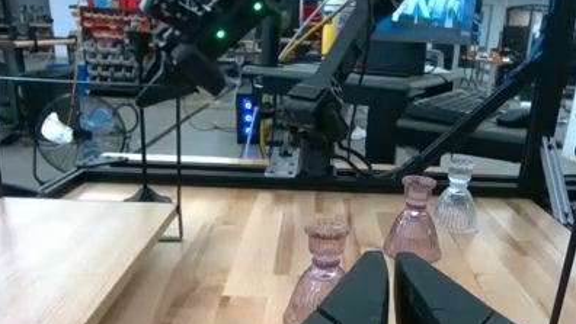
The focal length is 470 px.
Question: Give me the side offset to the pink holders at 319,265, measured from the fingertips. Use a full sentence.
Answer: The lateral offset of the pink holders at 319,265 from the gripper fingertips is 0.036 m left.

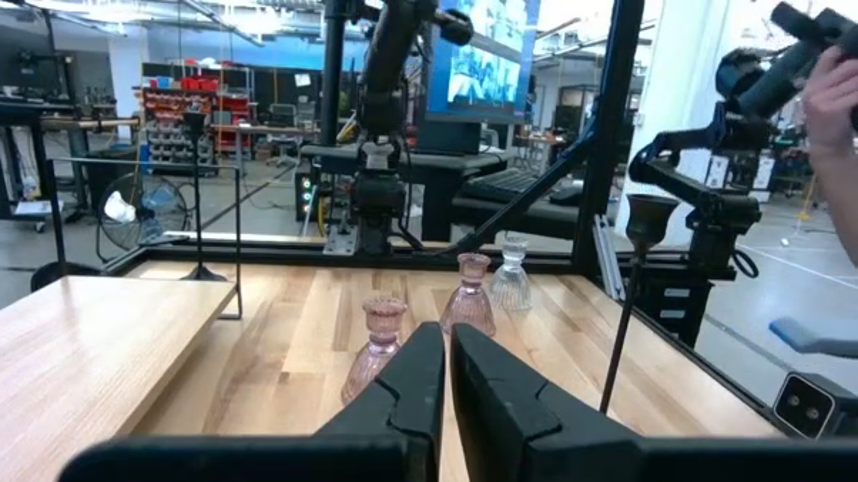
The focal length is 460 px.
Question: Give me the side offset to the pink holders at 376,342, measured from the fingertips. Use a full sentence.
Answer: The lateral offset of the pink holders at 376,342 from the gripper fingertips is 0.036 m left.

